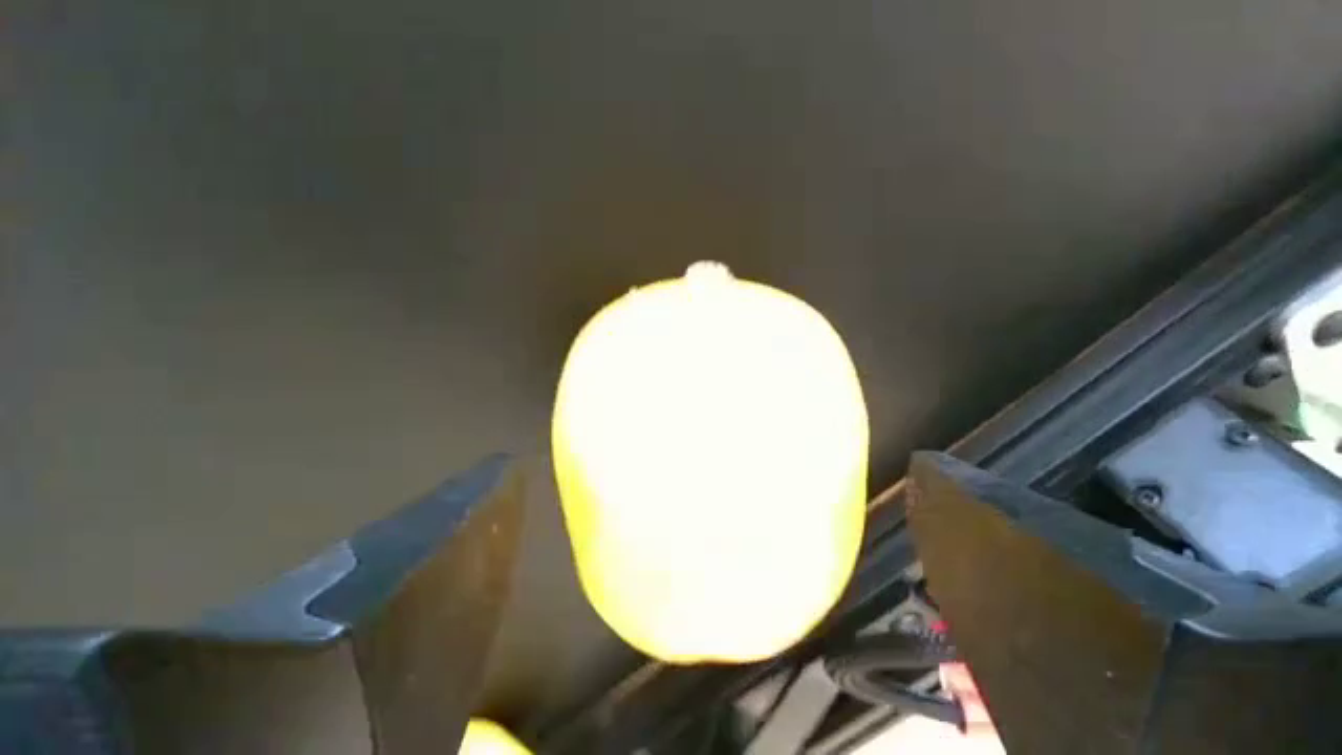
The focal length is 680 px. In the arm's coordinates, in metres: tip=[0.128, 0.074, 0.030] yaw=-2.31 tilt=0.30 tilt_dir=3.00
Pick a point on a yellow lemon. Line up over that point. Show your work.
Yellow lemon: pixel (709, 462)
Spot straight below the gripper: (732, 495)
Gap right in the image ≈ -0.006 m
Gap up in the image ≈ 0.012 m
Image right, in the arm's axes = (cos(yaw), sin(yaw)) = (cos(-2.31), sin(-2.31)) = (-0.674, -0.739)
Image up, in the arm's axes = (-sin(yaw), cos(yaw)) = (0.739, -0.674)
Move = gap right * image right + gap up * image up = -0.006 * (-0.674, -0.739) + 0.012 * (0.739, -0.674) = (0.013, -0.004) m
Goal = tip + move = (0.128, 0.074) + (0.013, -0.004) = (0.141, 0.070) m
Length of the move = sqrt(0.013^2 + (-0.004)^2) = 0.014 m
Lined up already (within 0.02 m)? 0.014 < 0.02, so yes
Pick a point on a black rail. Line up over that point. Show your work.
Black rail: pixel (1175, 334)
Spot straight below the gripper: (732, 495)
Gap right in the image ≈ 0.117 m
Gap up in the image ≈ -0.004 m
Image right, in the arm's axes = (cos(yaw), sin(yaw)) = (cos(-2.31), sin(-2.31)) = (-0.674, -0.739)
Image up, in the arm's axes = (-sin(yaw), cos(yaw)) = (0.739, -0.674)
Move = gap right * image right + gap up * image up = 0.117 * (-0.674, -0.739) + (-0.004) * (0.739, -0.674) = (-0.082, -0.084) m
Goal = tip + move = (0.128, 0.074) + (-0.082, -0.084) = (0.046, -0.010) m
Length of the move = sqrt((-0.082)^2 + (-0.084)^2) = 0.117 m
Lined up already (within 0.02 m)? 0.117 >= 0.02, so no
